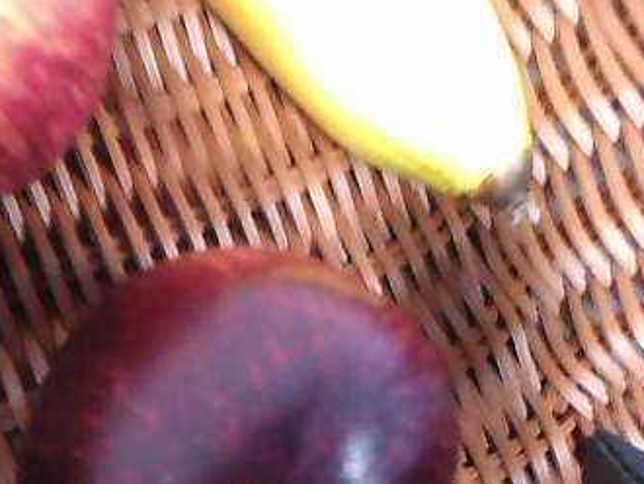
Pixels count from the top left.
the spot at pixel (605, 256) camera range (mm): 160
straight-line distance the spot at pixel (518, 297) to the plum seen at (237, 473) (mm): 87
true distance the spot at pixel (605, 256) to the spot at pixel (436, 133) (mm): 41
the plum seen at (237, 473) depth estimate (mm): 106
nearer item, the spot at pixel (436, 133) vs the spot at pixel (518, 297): spot at pixel (436, 133)
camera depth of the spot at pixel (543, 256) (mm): 169
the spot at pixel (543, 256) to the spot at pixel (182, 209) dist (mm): 69
